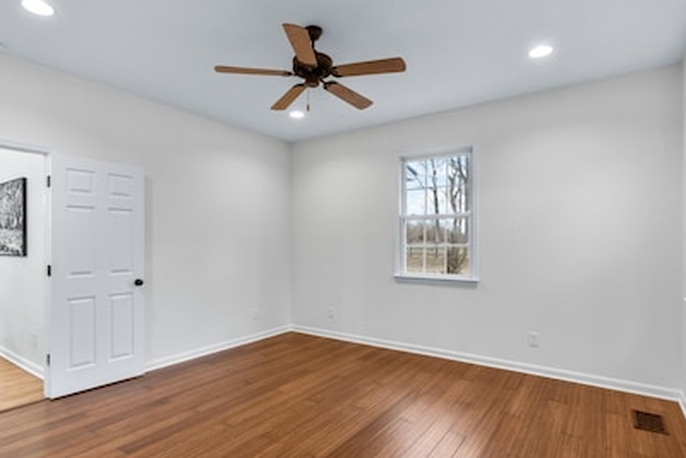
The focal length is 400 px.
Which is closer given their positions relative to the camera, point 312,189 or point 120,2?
point 120,2

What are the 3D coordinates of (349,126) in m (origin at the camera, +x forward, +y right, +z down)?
(4.96, 0.06, -1.22)

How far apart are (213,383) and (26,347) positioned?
206cm

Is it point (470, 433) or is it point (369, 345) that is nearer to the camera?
point (470, 433)

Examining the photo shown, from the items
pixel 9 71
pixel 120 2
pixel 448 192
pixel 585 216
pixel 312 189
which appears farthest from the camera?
pixel 312 189

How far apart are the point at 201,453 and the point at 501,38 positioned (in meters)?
3.39

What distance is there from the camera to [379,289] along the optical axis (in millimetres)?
4854

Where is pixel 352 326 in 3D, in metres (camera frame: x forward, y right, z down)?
(5.05, 0.10, 1.26)

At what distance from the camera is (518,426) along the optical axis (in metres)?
2.77

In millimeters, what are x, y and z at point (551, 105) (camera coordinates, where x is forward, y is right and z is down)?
(3908, 1923, -1128)

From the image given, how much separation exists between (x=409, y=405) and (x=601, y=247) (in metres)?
2.19

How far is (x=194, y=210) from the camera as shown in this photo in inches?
173

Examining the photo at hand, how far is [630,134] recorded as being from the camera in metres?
3.56

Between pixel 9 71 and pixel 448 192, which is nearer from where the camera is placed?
pixel 9 71

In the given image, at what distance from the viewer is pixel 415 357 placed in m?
4.36

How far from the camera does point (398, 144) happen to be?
479 cm

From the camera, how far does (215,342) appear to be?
4534mm

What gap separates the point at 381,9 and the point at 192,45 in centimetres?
139

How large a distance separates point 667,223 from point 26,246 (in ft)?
18.9

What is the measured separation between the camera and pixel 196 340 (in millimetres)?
4328

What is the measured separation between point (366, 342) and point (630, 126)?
3391 millimetres

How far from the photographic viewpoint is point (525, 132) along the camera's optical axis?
4.03 metres

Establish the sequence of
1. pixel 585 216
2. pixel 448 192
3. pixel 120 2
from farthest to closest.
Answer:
pixel 448 192 → pixel 585 216 → pixel 120 2
